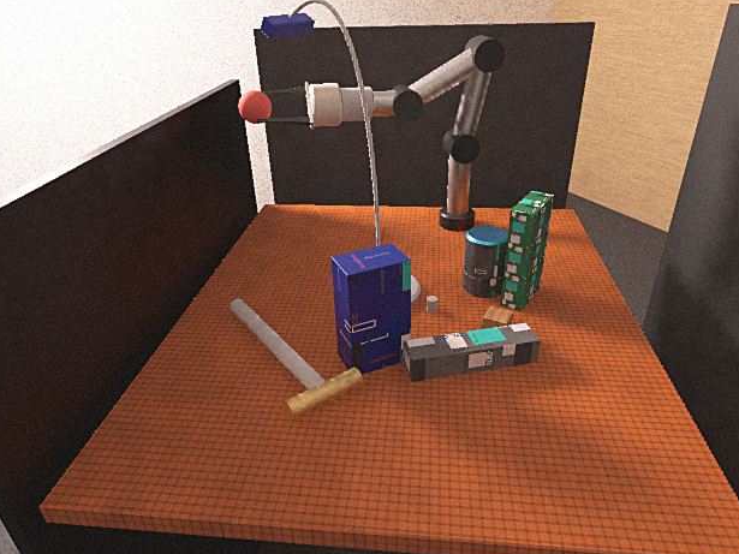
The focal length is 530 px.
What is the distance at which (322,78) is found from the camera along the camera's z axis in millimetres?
1304

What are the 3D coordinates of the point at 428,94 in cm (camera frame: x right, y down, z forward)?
(11.6, -36.1, 105.3)

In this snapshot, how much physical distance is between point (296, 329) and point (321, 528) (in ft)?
1.203

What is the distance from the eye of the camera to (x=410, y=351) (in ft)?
2.461

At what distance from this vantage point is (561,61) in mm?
1225

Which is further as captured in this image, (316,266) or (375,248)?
(316,266)

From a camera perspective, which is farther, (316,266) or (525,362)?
(316,266)

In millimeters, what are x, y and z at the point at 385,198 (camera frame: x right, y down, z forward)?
(42, -211, 1440)

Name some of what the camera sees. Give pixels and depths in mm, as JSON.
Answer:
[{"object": "box", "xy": [371, 307], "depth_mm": 722}, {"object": "can", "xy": [484, 261], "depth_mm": 902}, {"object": "ball", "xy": [255, 106], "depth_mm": 1000}]

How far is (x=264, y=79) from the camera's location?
132.1 cm

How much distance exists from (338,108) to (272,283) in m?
0.357

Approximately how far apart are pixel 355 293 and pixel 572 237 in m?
0.645

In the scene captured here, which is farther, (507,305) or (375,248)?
(507,305)

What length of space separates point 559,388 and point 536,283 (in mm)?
250

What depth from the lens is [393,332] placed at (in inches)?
29.87

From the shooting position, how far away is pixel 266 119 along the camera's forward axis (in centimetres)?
101.6

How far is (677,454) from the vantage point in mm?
628

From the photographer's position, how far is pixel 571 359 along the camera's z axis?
78.6 cm
